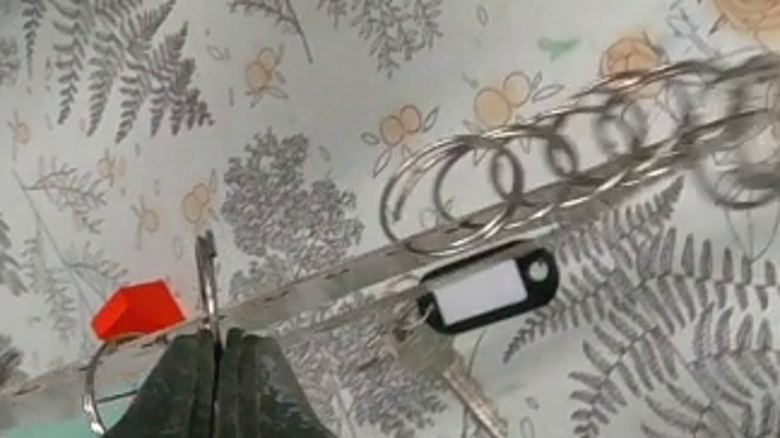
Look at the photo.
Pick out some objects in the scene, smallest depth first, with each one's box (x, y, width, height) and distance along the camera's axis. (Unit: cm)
key with black tag: [414, 243, 147, 94], 31.6 cm
red plastic object: [91, 279, 94, 63], 40.4 cm

